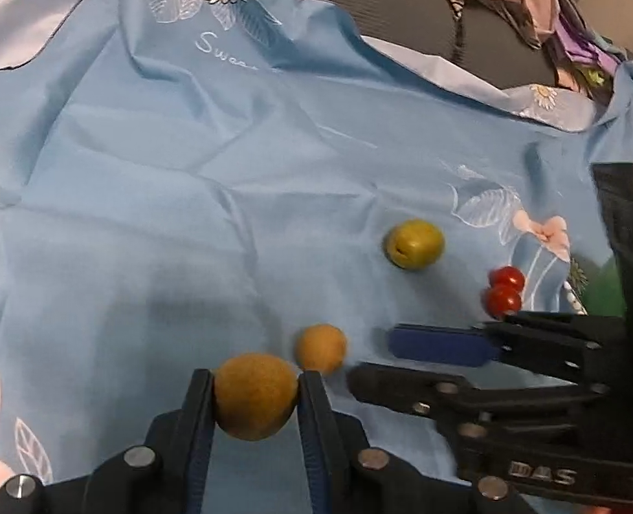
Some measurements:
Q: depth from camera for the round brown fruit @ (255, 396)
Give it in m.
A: 0.102 m.
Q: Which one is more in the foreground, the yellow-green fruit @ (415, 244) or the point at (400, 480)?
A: The point at (400, 480).
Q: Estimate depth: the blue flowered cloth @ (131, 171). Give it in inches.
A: 8.4 in.
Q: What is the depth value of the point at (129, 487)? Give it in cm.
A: 6.0 cm.
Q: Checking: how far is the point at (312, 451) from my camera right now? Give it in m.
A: 0.085 m.
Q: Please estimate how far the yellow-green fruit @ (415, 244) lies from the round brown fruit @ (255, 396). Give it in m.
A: 0.191 m.
